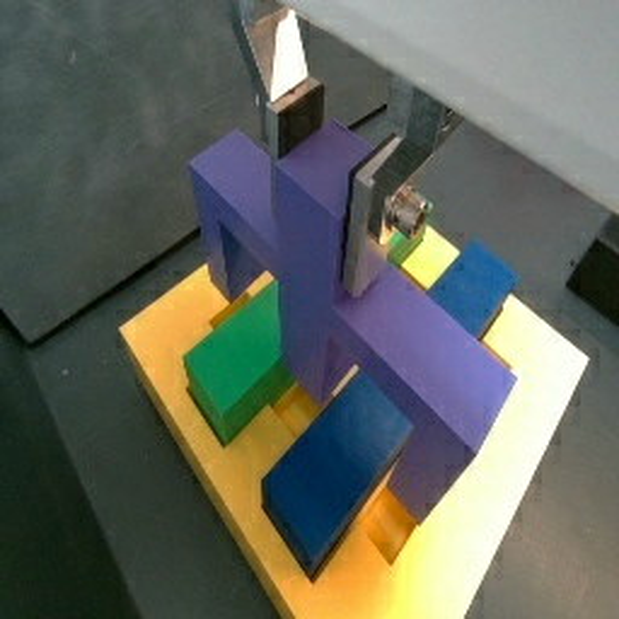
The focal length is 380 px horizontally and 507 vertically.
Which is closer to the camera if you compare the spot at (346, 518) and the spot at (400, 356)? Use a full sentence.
Comparing the spot at (346, 518) and the spot at (400, 356), the smaller distance from the camera belongs to the spot at (400, 356).
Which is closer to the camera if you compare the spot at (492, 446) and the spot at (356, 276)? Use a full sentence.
Comparing the spot at (492, 446) and the spot at (356, 276), the smaller distance from the camera belongs to the spot at (356, 276).
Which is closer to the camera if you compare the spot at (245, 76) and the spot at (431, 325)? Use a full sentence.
Comparing the spot at (245, 76) and the spot at (431, 325), the smaller distance from the camera belongs to the spot at (431, 325).
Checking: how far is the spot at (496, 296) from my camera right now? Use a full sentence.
The camera sees the spot at (496, 296) at a depth of 24.7 centimeters.
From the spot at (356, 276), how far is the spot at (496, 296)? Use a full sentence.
Measured in 3D, the distance from the spot at (356, 276) to the spot at (496, 296) is 16.0 centimeters.
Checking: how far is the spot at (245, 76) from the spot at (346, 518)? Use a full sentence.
Taking depth into account, the spot at (245, 76) and the spot at (346, 518) are 34.4 centimeters apart.
